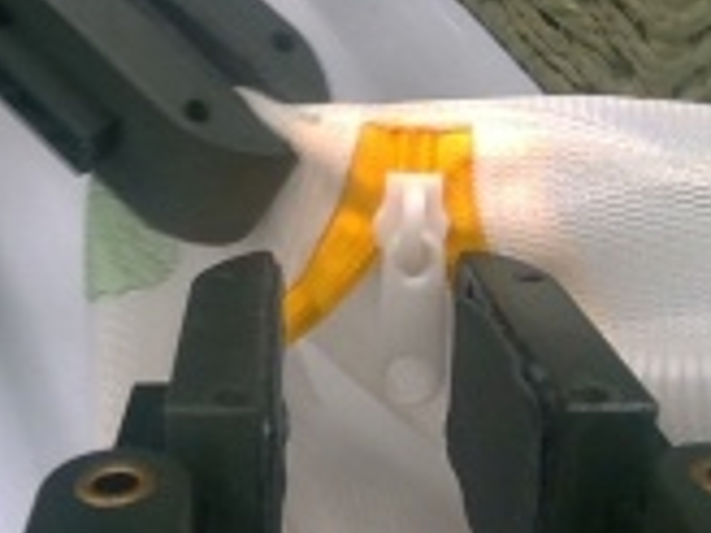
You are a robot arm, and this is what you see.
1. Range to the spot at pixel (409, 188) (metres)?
0.093 m
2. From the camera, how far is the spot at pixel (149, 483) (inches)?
2.5 in
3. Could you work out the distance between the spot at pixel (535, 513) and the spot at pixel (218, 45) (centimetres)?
6.7 cm
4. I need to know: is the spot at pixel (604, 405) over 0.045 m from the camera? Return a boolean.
true
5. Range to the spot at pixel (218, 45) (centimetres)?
11.0 cm
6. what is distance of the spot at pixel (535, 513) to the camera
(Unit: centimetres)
7.0 cm
